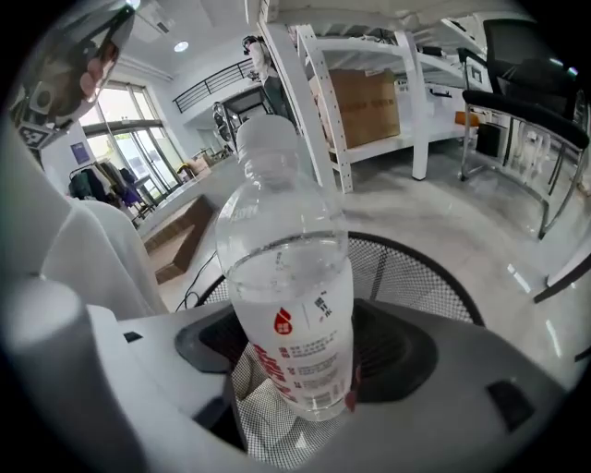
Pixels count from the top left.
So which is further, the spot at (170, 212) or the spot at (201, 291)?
the spot at (170, 212)
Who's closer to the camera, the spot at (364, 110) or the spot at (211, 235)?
the spot at (364, 110)
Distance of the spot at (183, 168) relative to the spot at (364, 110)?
around 5716 mm
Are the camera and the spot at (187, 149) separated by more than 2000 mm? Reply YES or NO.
YES
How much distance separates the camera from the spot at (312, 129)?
around 350 mm
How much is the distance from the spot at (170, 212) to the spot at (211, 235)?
around 695 mm
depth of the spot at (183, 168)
around 3793 mm
